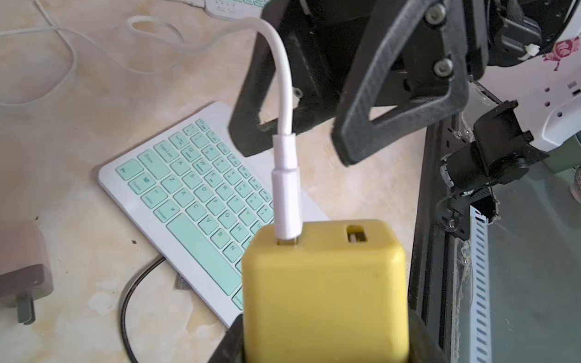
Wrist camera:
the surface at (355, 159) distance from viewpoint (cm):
10
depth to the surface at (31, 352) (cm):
24
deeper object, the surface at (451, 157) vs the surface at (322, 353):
surface at (451, 157)
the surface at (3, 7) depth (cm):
33
